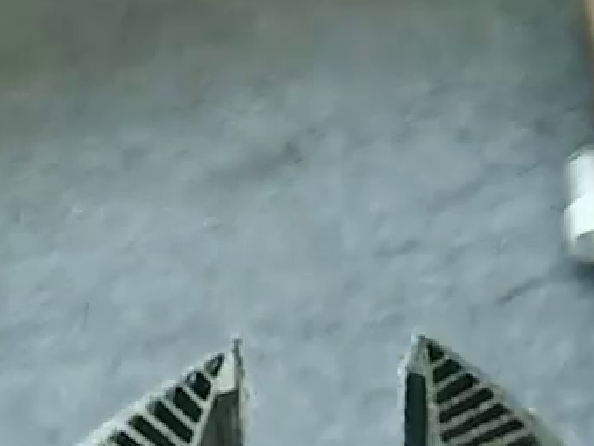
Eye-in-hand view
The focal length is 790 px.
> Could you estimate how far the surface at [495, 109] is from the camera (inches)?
13 inches
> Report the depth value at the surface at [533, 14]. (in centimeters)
36 centimeters
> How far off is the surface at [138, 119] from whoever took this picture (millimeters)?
390 millimeters
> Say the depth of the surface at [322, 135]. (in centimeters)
35 centimeters
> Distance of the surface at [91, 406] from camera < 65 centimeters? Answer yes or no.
Yes
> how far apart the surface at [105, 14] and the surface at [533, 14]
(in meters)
0.23 meters
